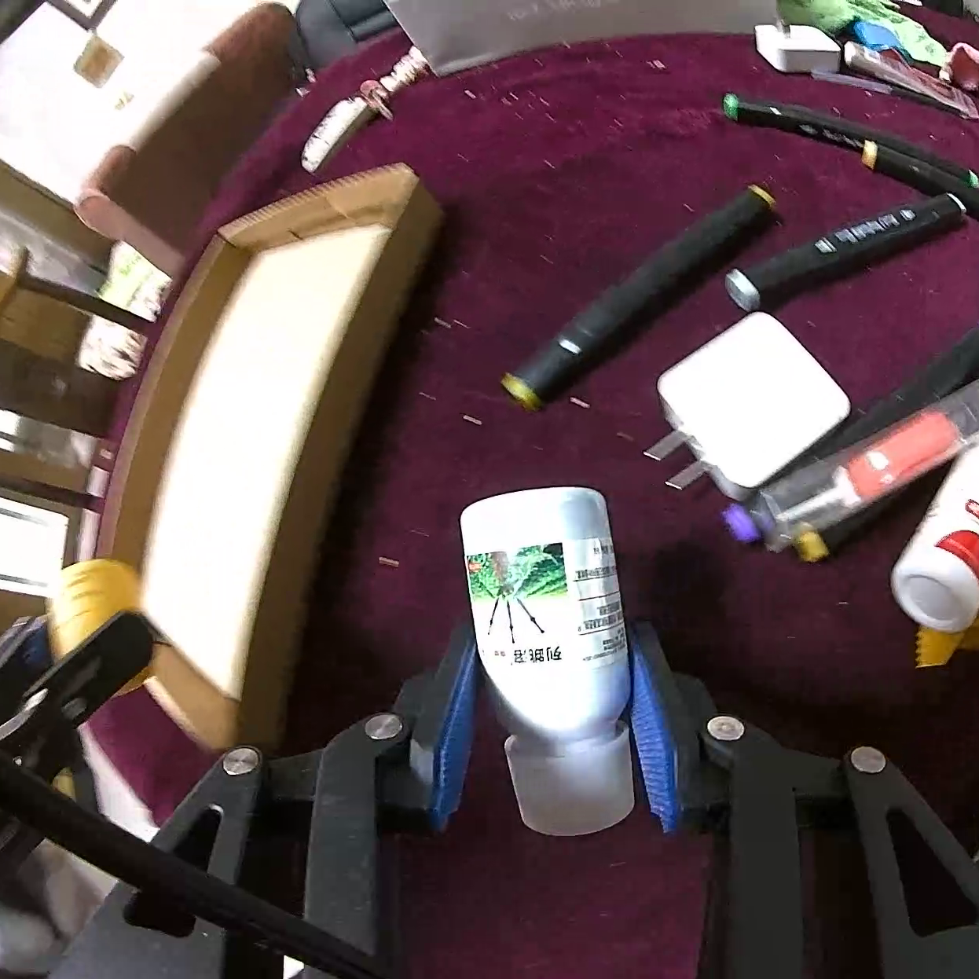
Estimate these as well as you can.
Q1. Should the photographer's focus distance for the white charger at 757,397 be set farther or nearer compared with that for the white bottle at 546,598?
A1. farther

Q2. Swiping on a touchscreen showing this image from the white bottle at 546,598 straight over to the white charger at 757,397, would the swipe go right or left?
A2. right

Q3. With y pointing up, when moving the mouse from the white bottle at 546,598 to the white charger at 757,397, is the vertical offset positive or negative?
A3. positive

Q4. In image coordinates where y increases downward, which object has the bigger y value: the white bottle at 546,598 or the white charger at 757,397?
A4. the white bottle

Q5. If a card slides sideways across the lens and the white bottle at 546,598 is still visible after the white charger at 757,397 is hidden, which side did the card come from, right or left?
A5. right

